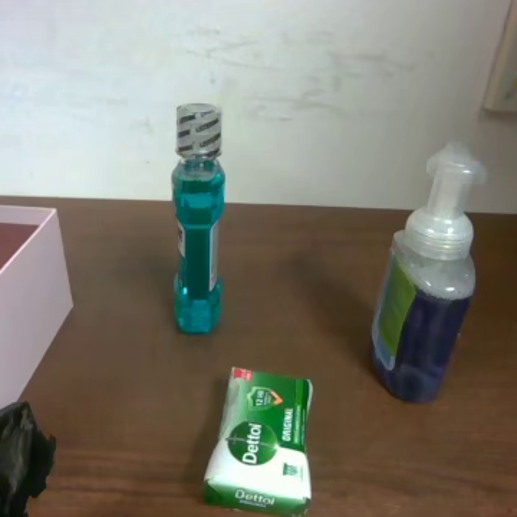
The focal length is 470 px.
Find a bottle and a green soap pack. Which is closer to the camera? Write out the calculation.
Bottle: pixel (430, 282), depth ~ 29.5 cm
Green soap pack: pixel (257, 474), depth ~ 24.3 cm
Depths: 24.3 < 29.5
Closer: green soap pack
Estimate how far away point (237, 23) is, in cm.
52.1
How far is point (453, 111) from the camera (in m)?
0.58
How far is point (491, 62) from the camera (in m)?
0.56
